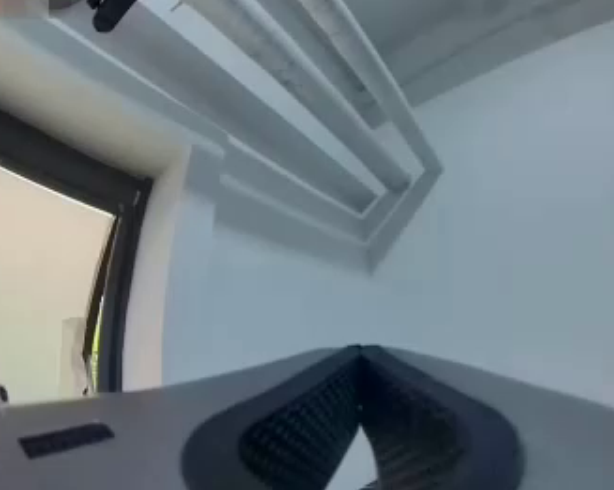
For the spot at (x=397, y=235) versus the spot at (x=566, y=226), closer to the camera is the spot at (x=566, y=226).
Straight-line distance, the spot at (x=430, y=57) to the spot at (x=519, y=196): 1.37 metres.
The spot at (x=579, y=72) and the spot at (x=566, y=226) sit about 0.89 metres from each other.
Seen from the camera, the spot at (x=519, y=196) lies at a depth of 1.03 metres.
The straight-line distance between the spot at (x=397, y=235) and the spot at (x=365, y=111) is 1.03 metres.
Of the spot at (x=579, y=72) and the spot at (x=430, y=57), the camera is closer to the spot at (x=579, y=72).
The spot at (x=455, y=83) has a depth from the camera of 1.49 metres.
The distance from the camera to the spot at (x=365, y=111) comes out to 1.87 metres.
